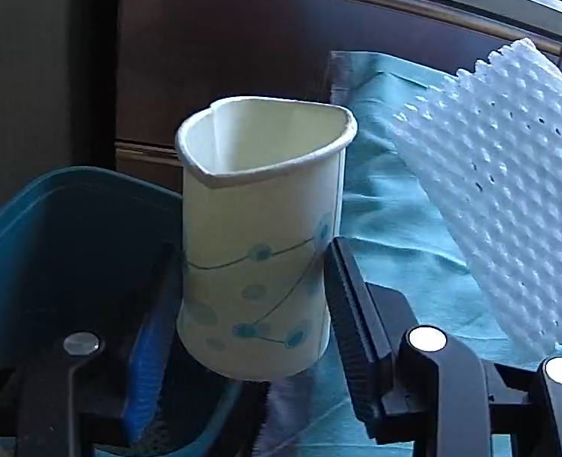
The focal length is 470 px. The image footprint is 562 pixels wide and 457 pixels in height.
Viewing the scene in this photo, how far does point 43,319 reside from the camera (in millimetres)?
356

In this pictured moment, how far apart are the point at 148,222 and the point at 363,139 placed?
0.17m

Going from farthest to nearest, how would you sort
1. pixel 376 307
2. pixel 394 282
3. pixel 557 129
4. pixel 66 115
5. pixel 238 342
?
pixel 66 115, pixel 394 282, pixel 557 129, pixel 238 342, pixel 376 307

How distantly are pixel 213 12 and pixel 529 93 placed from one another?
0.52 meters

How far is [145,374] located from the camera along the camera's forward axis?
8.4 centimetres

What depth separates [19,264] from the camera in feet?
1.01

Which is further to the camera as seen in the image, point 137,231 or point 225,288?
point 137,231

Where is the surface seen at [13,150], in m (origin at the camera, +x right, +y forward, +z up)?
(-0.398, 0.608, 0.102)

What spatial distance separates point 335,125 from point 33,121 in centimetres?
58.8

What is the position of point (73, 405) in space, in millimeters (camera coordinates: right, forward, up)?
(-33, 67, -31)

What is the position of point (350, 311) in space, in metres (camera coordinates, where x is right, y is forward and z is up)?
(0.015, 0.098, -0.018)

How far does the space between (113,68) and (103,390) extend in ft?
2.33

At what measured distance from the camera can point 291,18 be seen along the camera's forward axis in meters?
0.60

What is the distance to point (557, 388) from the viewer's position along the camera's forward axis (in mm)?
70

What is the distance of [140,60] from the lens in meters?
0.63

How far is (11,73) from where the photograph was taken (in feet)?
1.70

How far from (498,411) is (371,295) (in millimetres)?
39

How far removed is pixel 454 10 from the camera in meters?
0.60

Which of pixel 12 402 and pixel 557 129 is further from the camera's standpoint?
pixel 557 129

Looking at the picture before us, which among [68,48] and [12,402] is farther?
[68,48]

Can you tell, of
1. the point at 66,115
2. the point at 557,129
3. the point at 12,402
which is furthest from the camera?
the point at 66,115

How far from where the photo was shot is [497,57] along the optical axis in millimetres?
174

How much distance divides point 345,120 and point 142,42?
1.893ft
